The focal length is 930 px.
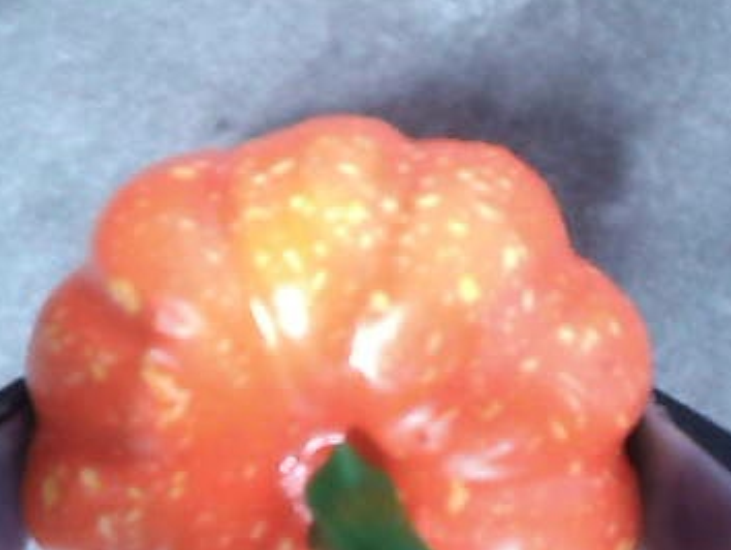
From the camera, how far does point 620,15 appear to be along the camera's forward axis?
0.16 meters

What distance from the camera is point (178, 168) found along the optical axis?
0.12 m

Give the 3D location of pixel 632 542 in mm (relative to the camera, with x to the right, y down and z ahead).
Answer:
(32, 32, 117)

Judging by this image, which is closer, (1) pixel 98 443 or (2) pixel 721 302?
(1) pixel 98 443

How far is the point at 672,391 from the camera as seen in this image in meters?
0.16

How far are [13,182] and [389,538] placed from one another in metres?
0.10

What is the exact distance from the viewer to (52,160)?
6.36 inches

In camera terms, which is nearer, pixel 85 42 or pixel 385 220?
pixel 385 220

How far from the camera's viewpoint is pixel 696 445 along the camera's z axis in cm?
11.4

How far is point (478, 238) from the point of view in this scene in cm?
11.0

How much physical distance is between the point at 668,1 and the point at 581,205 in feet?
0.12

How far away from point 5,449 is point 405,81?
0.09 m

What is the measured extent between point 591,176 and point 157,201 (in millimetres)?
79

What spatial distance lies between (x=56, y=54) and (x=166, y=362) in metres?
0.08

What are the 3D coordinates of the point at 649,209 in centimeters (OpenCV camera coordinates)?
(4.8, -1.1, 15.8)

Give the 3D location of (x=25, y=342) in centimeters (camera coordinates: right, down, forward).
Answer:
(-6.0, 1.2, 16.4)

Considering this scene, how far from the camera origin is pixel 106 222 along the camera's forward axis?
0.375ft

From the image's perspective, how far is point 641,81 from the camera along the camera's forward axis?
0.16m

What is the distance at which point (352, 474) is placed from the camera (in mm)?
100

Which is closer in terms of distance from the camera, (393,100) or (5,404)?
(5,404)
